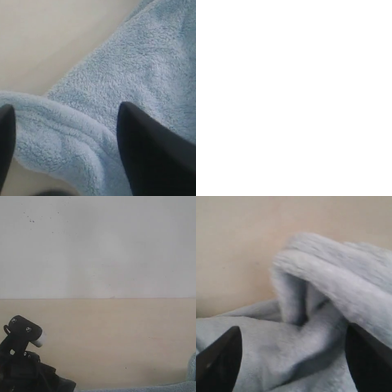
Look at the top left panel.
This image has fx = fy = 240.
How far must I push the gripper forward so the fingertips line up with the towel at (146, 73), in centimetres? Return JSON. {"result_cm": 13.5}
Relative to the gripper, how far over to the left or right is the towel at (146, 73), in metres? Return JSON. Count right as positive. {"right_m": 0.082}
